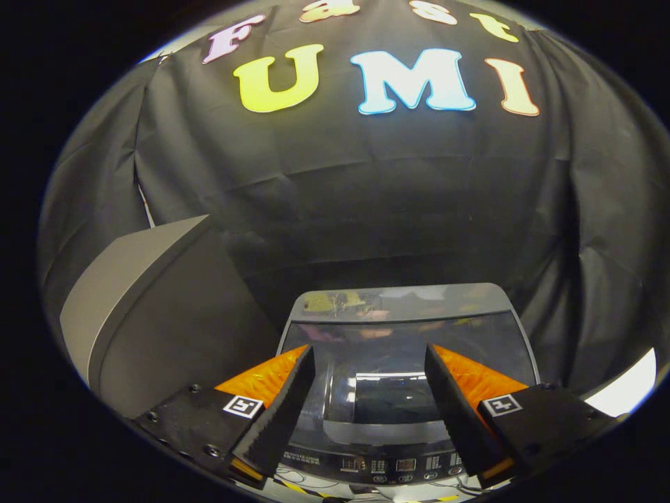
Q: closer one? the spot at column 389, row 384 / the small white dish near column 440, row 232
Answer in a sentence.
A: This image doesn't seem to have a small white dish in it.
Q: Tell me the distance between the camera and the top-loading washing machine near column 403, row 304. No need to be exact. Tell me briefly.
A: Roughly 350mm from the viewpoint.
